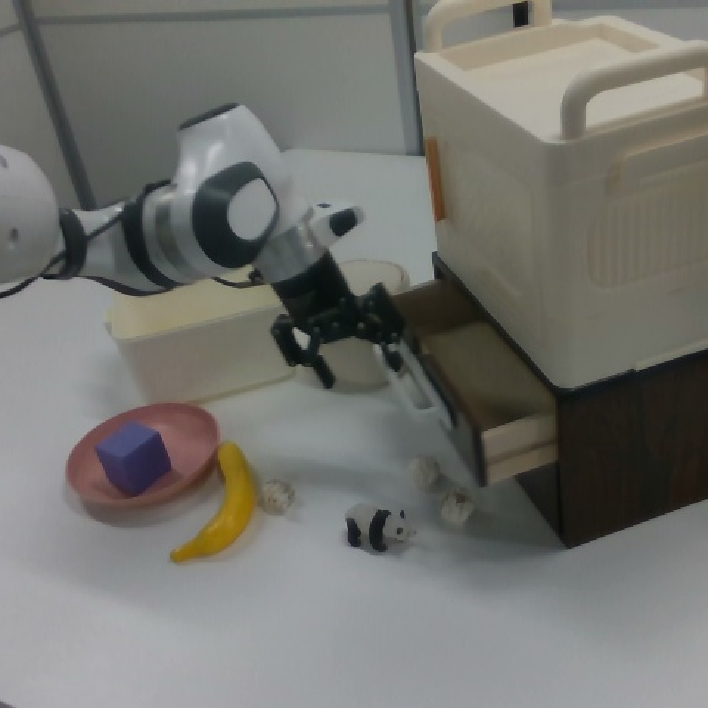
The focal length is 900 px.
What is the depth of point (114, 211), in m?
0.863
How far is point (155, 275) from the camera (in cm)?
85.9
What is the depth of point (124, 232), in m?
0.849
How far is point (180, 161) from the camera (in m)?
0.847
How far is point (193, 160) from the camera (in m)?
0.838
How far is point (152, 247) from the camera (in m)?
0.834
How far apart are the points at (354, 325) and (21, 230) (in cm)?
42.5
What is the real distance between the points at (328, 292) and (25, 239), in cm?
37.4
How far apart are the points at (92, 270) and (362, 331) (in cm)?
29.5
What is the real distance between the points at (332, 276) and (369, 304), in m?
0.050
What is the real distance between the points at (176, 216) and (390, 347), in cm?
29.9
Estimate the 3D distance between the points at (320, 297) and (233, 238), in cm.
15.9
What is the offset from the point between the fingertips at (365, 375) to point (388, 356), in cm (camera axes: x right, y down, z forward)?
2.8, -2.3, -4.0
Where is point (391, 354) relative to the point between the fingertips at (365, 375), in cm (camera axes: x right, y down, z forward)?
3.1, -2.4, -3.8
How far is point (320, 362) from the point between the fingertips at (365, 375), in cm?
5.5
